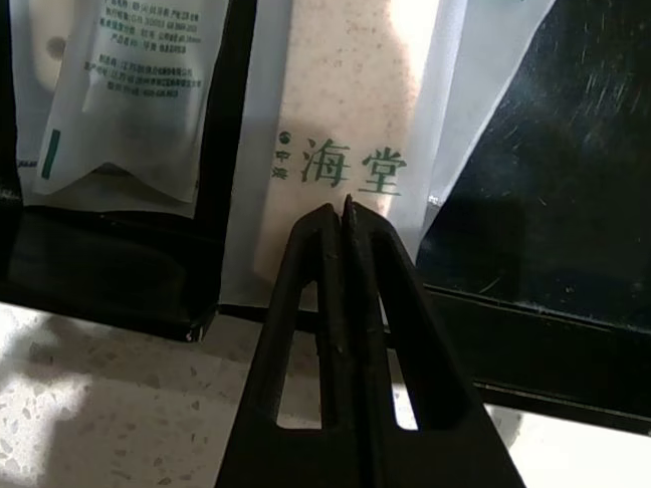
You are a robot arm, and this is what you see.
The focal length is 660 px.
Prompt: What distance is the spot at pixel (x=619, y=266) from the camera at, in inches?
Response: I'd say 6.4 inches.

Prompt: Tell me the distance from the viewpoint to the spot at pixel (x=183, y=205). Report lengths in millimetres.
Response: Around 150 millimetres.

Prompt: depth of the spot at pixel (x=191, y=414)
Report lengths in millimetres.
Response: I'd estimate 180 millimetres.

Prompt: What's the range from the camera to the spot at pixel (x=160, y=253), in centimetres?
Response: The spot at pixel (x=160, y=253) sits about 14.6 centimetres away.

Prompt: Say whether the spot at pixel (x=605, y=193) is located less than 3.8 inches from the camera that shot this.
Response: no

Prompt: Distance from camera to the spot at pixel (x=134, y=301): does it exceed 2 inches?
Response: yes

